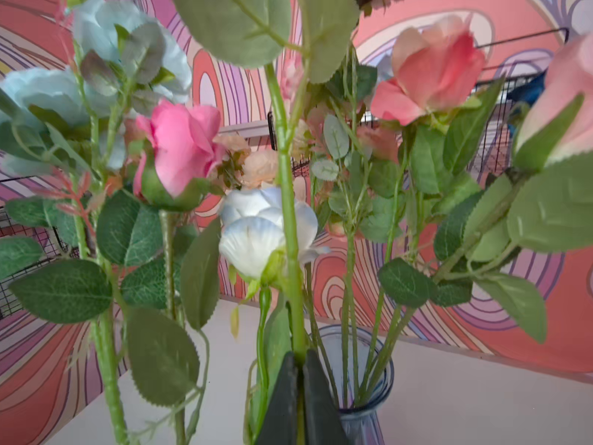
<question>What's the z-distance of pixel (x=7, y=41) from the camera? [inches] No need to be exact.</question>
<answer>Approximately 17 in</answer>
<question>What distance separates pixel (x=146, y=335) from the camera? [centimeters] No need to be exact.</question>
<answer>Approximately 11 cm</answer>
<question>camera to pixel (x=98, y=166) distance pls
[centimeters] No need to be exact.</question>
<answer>Approximately 15 cm</answer>
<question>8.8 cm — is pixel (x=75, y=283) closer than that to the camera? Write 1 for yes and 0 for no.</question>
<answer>0</answer>
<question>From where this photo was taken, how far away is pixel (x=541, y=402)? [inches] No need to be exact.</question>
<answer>Approximately 16 in</answer>
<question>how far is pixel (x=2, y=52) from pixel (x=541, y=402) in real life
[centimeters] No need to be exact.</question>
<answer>Approximately 105 cm</answer>
